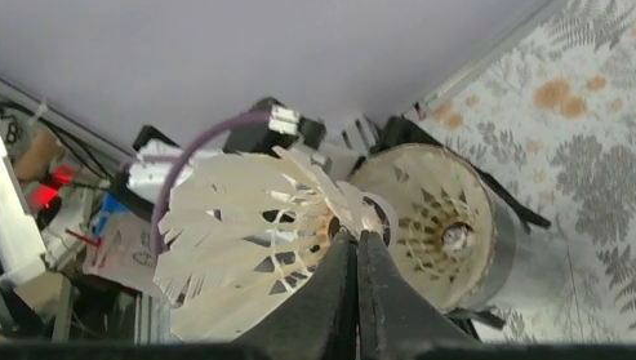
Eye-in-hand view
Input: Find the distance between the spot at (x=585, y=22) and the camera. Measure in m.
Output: Somewhere near 0.694m.
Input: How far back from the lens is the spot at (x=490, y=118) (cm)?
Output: Close to 72.7cm.
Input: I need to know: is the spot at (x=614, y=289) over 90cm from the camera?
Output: No
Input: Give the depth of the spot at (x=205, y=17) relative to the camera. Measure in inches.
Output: I'd say 30.1in.
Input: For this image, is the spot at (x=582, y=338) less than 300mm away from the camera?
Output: No
